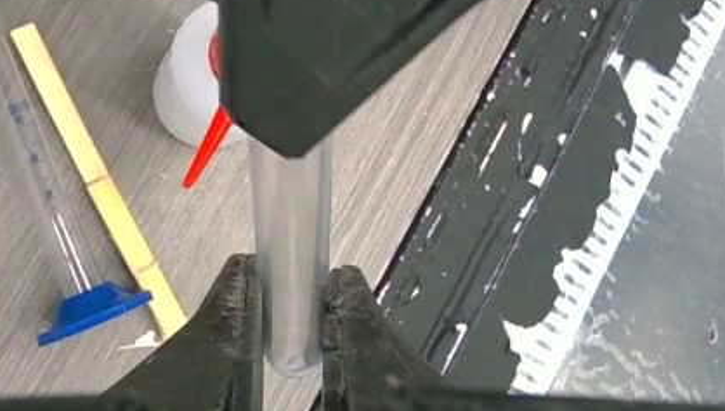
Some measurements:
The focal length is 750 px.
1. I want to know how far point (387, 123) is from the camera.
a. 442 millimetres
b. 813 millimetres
a. 442 millimetres
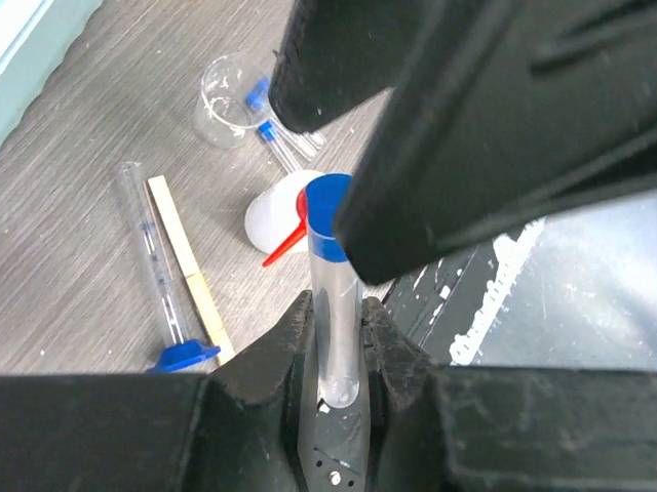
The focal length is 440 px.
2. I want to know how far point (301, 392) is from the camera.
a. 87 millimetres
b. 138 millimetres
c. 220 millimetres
a. 87 millimetres
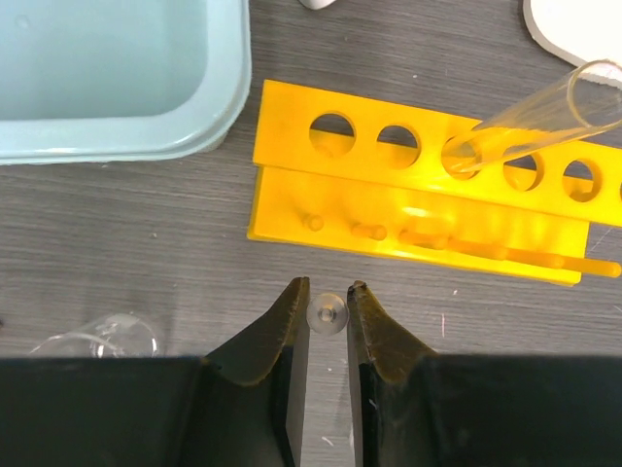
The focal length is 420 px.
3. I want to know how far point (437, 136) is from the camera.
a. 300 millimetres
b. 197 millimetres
b. 197 millimetres
